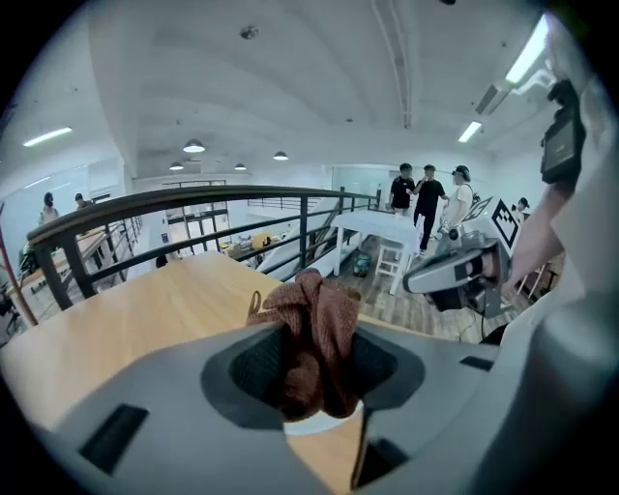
Q1. what depth is the spot at pixel (x=233, y=265) at
Answer in centimeters.
A1. 43.9 cm.

Q2. How much farther away does the spot at pixel (x=270, y=216) sit than the spot at pixel (x=437, y=283) in centimeters?
A2. 673.6 cm.

Q3. Compared with the spot at pixel (x=327, y=330), is the spot at pixel (x=417, y=311) closer to the camera? Reply YES or NO.
A3. NO.

Q4. Estimate depth: the spot at pixel (x=283, y=127). Answer in centimeters.
A4. 418.8 cm.

Q5. Tell me the distance from the viewpoint to the spot at pixel (x=370, y=116). Answer in centimeters.
A5. 334.3 cm.

Q6. what's the real distance the spot at pixel (x=437, y=283) to the spot at pixel (x=370, y=116)
Answer in centimeters.
A6. 538.6 cm.

